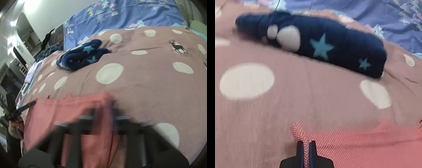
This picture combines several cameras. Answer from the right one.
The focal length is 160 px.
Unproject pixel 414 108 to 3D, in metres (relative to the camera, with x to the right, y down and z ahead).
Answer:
(0.188, 0.041, 0.258)

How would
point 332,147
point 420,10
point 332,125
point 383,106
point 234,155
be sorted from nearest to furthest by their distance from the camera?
1. point 234,155
2. point 332,147
3. point 332,125
4. point 383,106
5. point 420,10

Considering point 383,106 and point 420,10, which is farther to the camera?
point 420,10

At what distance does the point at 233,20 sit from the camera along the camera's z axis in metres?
0.369

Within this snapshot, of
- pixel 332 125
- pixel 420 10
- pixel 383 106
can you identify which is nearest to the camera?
pixel 332 125

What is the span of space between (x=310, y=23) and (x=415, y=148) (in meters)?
0.316

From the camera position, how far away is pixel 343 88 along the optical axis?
22.5 centimetres

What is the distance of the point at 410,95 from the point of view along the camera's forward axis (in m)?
0.290

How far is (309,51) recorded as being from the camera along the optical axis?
341 mm

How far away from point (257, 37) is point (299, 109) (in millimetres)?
273

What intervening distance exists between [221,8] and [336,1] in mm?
632

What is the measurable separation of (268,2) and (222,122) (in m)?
0.735

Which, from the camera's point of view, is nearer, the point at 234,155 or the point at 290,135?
the point at 234,155

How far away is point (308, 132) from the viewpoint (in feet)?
0.479

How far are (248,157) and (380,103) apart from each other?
203mm

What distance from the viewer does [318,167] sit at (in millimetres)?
84

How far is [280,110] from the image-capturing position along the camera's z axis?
0.160 meters

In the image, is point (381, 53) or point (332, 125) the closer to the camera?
point (332, 125)

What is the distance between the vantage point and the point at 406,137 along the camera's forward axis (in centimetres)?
18.2

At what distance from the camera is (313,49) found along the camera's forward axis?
336 mm

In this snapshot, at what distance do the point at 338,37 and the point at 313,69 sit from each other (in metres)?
0.114

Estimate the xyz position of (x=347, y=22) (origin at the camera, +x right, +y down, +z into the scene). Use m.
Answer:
(0.117, -0.245, 0.575)

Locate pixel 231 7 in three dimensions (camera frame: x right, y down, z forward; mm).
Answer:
(-276, -267, 412)
